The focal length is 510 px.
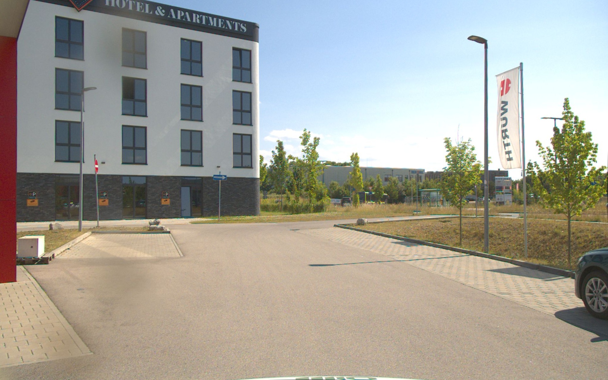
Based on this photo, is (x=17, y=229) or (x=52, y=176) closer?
(x=17, y=229)

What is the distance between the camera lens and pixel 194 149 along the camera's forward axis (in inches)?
1492

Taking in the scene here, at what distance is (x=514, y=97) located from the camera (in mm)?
20830

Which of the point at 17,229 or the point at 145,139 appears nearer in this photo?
the point at 17,229

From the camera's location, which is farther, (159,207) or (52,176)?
(159,207)

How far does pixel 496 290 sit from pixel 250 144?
107 ft

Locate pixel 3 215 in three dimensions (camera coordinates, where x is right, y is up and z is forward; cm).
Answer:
(-514, -45, 861)

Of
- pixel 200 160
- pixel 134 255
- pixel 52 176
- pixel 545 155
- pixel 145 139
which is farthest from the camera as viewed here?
pixel 200 160

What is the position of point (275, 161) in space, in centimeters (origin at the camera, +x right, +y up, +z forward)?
(-322, 231, 4945)

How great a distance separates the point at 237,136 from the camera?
39782 millimetres

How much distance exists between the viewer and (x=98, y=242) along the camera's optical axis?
17.3 metres

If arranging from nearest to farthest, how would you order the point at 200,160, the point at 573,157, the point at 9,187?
the point at 9,187 < the point at 573,157 < the point at 200,160

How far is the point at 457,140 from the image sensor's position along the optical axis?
23722 millimetres

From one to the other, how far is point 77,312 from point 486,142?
473 inches

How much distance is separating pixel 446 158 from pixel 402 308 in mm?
17739

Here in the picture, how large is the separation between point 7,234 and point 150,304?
336 cm

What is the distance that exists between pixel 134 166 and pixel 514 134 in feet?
81.5

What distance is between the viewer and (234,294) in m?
8.02

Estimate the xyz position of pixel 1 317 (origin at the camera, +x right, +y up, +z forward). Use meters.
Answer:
(-3.72, -1.51, 6.20)

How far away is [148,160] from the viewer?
117ft

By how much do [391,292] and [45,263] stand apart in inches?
309

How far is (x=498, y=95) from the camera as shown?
2185 cm

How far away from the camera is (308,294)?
26.1 feet
